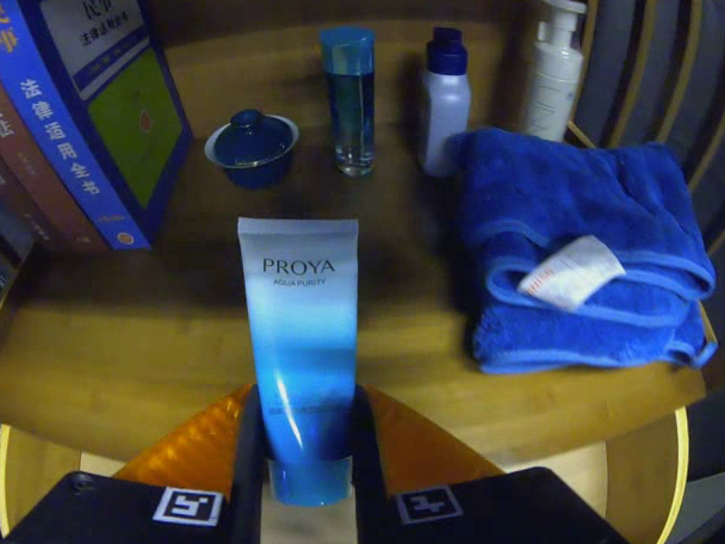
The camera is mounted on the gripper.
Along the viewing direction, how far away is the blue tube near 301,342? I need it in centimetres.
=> Roughly 11.6 cm.
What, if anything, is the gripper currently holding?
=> The gripper is holding a blue and white PROYA tube.
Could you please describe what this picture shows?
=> A gripper holds a tube above a wooden surface on which books, a small dark blue lidded vessel, several bottles and a folded towel are arranged.
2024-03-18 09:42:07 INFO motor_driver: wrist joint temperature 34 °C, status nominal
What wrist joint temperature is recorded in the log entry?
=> The recorded wrist joint temperature is 34 °C.
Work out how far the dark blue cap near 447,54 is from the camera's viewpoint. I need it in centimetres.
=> Roughly 22.0 cm.
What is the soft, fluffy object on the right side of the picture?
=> It is a folded blue towel with a white label.
